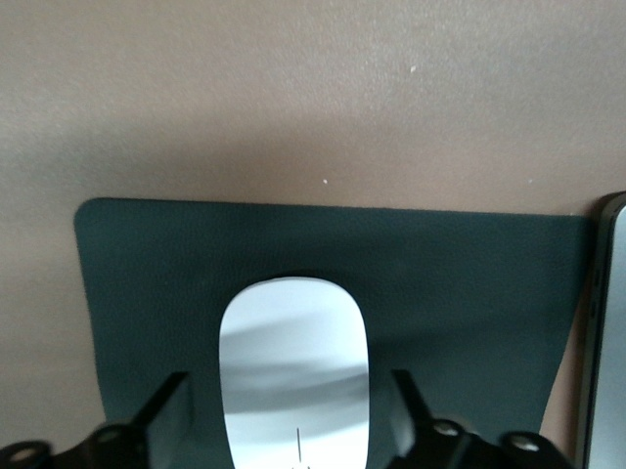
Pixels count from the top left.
Euclidean distance point 341,295 to point 233,299 (centimeters) ... 4.2
point 233,299 distance from viewpoint (centimeters) ... 14.5
point 341,295 distance to camera (centimeters) ... 14.5
